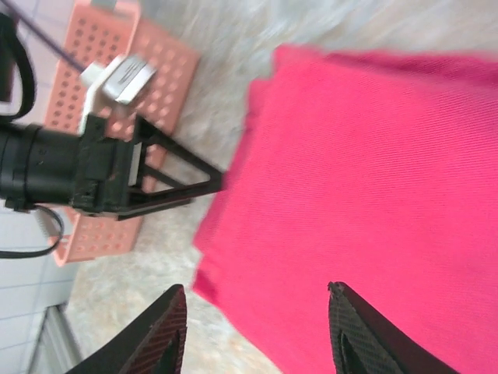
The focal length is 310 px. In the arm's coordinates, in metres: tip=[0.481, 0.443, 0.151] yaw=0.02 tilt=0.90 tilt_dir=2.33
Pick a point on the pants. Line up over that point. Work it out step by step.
Pants: pixel (373, 171)
Where the gripper would land: (383, 269)
Gap right in the image ≈ -0.002 m
Gap up in the image ≈ 0.061 m
Image right, in the arm's axes = (cos(yaw), sin(yaw)) = (cos(0.02), sin(0.02)) = (1.000, 0.020)
Image up, in the arm's axes = (-sin(yaw), cos(yaw)) = (-0.020, 1.000)
Move = gap right * image right + gap up * image up = -0.002 * (1.000, 0.020) + 0.061 * (-0.020, 1.000) = (-0.003, 0.061) m
Target = tip + move = (0.481, 0.443) + (-0.003, 0.061) = (0.478, 0.504) m
Distance to move = sqrt((-0.003)^2 + 0.061^2) = 0.061 m
Lined up before moving (within 0.02 m)? 0.061 >= 0.02, so no
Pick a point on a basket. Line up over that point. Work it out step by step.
Basket: pixel (169, 76)
Where the gripper would land: (383, 269)
Gap right in the image ≈ -0.204 m
Gap up in the image ≈ 0.193 m
Image right, in the arm's axes = (cos(yaw), sin(yaw)) = (cos(0.02), sin(0.02)) = (1.000, 0.020)
Image up, in the arm's axes = (-sin(yaw), cos(yaw)) = (-0.020, 1.000)
Move = gap right * image right + gap up * image up = -0.204 * (1.000, 0.020) + 0.193 * (-0.020, 1.000) = (-0.208, 0.189) m
Target = tip + move = (0.481, 0.443) + (-0.208, 0.189) = (0.273, 0.632) m
Distance to move = sqrt((-0.208)^2 + 0.189^2) = 0.281 m
Lined up before moving (within 0.02 m)? 0.281 >= 0.02, so no
